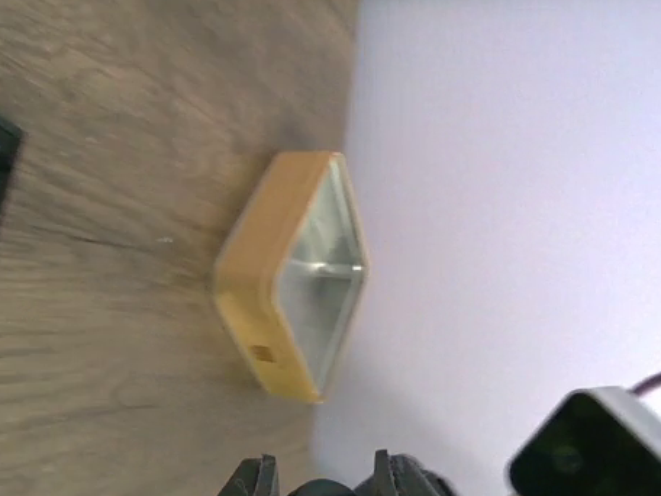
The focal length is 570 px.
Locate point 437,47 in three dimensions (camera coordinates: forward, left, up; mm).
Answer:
(758, -139, 261)

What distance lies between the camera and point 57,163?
30.2 centimetres

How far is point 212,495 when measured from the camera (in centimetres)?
47.3

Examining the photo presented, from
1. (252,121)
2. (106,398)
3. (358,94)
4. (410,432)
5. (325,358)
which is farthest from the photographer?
(358,94)

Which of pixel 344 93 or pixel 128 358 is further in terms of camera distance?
pixel 344 93

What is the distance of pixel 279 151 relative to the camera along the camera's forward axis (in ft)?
1.810

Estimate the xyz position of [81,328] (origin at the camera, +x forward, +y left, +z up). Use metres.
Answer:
(0.324, 0.144, -0.047)

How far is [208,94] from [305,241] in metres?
0.213

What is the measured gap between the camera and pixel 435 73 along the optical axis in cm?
75.3

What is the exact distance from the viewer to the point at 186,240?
0.418 m

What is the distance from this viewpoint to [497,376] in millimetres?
678

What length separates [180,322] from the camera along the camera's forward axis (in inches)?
16.35

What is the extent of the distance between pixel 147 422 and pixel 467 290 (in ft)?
1.443

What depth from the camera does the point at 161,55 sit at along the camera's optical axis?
0.380m

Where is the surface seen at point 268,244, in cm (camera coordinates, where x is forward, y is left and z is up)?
(45.9, 5.0, 0.2)

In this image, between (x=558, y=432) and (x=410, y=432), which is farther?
(x=410, y=432)

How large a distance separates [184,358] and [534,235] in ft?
1.481

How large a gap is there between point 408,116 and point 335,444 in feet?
1.443

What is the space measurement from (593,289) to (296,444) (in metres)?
0.388

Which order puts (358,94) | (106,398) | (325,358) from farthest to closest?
1. (358,94)
2. (325,358)
3. (106,398)

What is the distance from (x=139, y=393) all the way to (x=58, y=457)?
7.3 centimetres

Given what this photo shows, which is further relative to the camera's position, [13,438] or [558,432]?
[13,438]

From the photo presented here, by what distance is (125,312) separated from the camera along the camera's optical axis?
0.359 m
